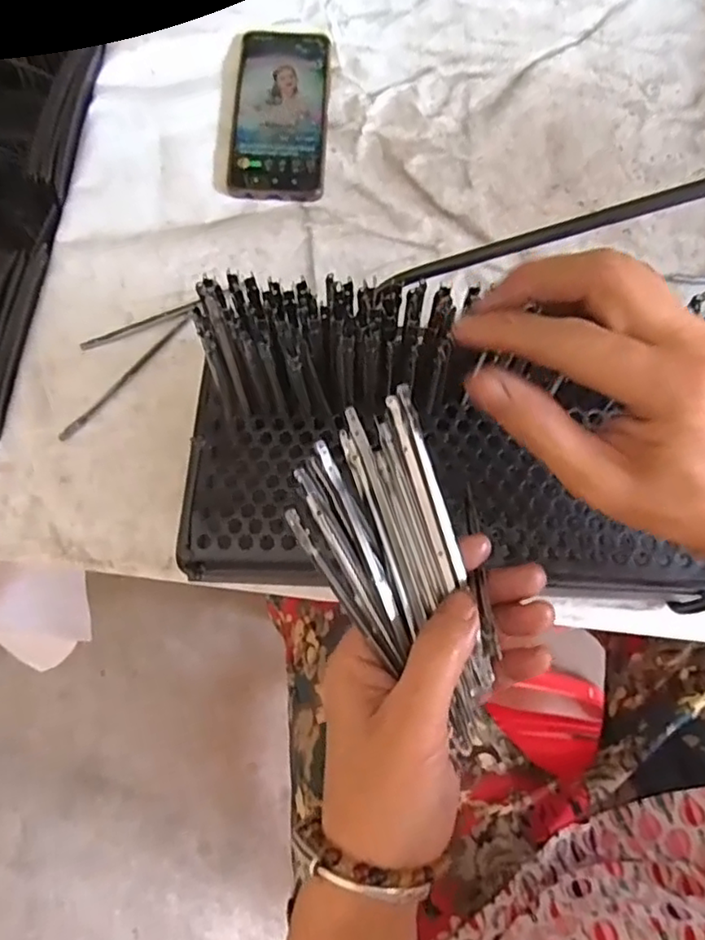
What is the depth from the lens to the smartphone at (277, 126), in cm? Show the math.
Edge pixels: (284, 32), (272, 200)
Real size across the line of sight: about 13.7 cm
Apparent size = sqrt((284 - 272)^2 + (200 - 32)^2) = 168 px
Focal length: about 630 px
Depth = focal length * real size / apparent size = 630 * 13.7 / 168 = 51.4 cm
